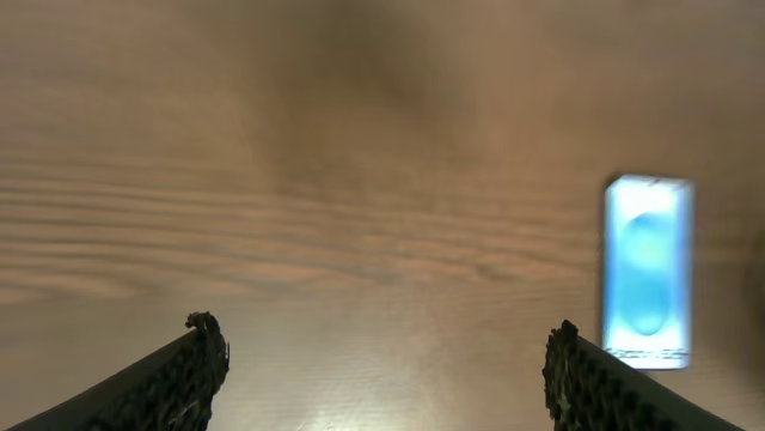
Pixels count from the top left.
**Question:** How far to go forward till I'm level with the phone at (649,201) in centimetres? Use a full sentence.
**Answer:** Depth-wise, along the approach, the phone at (649,201) lies in front of the fingers by 24.9 cm.

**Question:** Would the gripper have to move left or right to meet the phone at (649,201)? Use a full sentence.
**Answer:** With the gripper as reference, the phone at (649,201) sits to the right.

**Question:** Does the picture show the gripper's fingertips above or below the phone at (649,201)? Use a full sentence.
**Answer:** The gripper's fingertips appear below the phone at (649,201) in the picture.

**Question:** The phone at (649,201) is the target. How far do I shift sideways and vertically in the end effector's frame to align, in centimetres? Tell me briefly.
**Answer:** Shift 23.9 cm right and 6.9 cm down.

